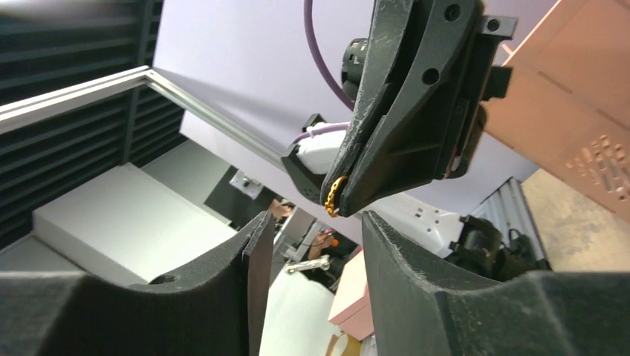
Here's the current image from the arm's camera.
Of point column 91, row 234 and point column 382, row 113, the one in front from the camera's view is point column 382, row 113.
In camera coordinates, point column 450, row 225 has a depth of 0.49 m.
The range from the camera to point column 264, row 16 is 0.71 m.
Of point column 50, row 247 and point column 412, row 331, the lower depth value goes to point column 412, row 331.
